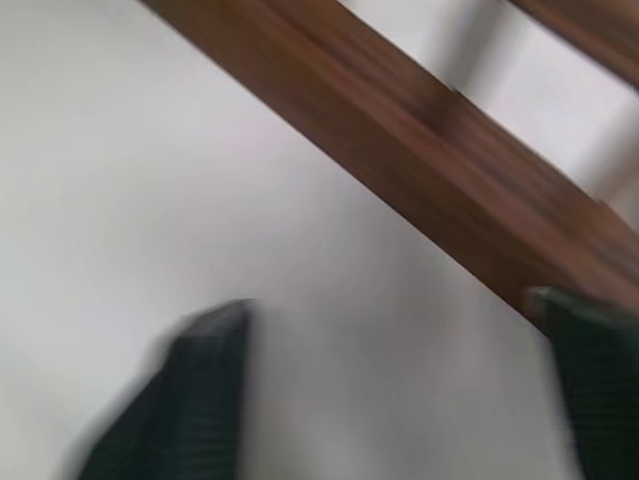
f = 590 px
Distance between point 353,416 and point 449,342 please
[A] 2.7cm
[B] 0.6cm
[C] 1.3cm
A
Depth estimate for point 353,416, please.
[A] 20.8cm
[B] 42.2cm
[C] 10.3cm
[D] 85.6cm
C
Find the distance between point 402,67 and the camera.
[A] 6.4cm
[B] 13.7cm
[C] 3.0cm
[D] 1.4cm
B
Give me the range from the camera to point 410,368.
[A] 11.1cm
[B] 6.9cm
A
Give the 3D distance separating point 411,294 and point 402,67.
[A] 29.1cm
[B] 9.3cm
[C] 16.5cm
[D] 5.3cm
D
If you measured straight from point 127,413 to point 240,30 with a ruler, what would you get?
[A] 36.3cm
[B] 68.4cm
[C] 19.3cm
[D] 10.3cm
D
